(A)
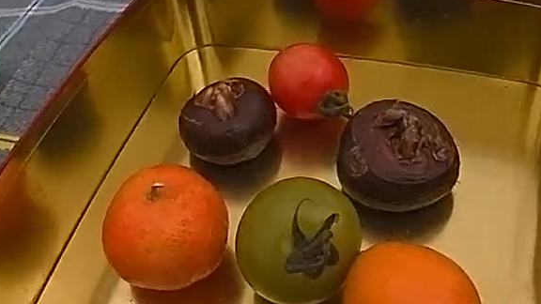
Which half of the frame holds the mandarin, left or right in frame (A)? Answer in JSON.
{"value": "left"}

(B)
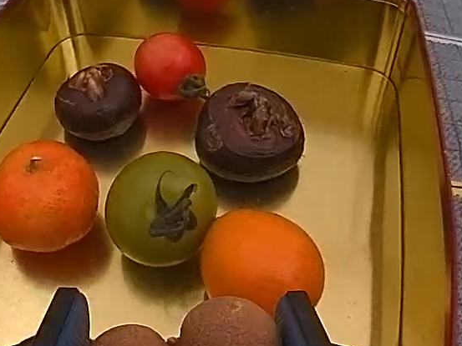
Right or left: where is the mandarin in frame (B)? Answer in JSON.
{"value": "left"}

